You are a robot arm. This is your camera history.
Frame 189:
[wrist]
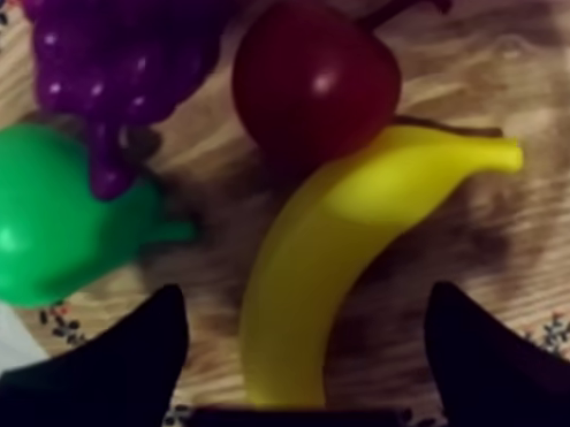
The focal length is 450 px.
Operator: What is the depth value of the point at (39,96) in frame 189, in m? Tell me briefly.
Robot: About 0.116 m.
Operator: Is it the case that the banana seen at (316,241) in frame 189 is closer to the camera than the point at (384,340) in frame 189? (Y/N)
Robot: Y
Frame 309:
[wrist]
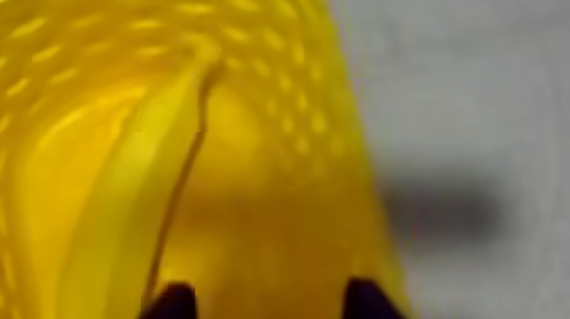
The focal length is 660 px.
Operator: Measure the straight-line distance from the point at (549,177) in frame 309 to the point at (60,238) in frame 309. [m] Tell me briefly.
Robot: About 0.247 m apart.
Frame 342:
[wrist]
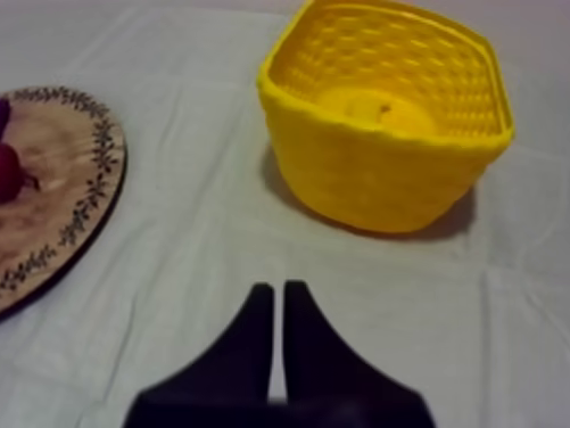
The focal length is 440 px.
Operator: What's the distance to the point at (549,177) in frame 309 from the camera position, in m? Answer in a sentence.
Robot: The camera is 0.322 m from the point at (549,177) in frame 309.
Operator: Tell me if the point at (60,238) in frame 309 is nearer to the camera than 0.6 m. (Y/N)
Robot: Y
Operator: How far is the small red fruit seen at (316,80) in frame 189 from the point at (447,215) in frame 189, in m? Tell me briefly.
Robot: 0.076 m
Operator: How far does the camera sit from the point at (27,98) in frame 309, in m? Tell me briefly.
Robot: 0.293 m.
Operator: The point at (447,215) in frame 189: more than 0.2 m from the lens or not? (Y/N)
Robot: N
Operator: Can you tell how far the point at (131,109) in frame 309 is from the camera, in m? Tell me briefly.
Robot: It's about 0.315 m away.
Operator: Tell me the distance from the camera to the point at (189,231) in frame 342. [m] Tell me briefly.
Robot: Its depth is about 0.330 m.
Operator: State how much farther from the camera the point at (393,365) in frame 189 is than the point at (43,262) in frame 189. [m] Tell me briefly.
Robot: About 0.045 m.
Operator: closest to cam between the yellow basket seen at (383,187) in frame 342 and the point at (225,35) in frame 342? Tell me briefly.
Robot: Closer: the yellow basket seen at (383,187) in frame 342
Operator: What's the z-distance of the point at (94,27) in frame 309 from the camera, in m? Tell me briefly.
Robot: Looks like 0.277 m.
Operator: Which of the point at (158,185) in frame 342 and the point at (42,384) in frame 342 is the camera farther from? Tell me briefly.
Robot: The point at (158,185) in frame 342, I'd say.
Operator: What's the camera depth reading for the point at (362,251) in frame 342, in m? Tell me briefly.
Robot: Approximately 0.327 m.
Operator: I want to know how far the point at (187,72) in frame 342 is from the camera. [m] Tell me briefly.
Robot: Maybe 0.473 m.
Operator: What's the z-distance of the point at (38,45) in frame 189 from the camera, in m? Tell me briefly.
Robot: Roughly 0.110 m from the viewpoint.
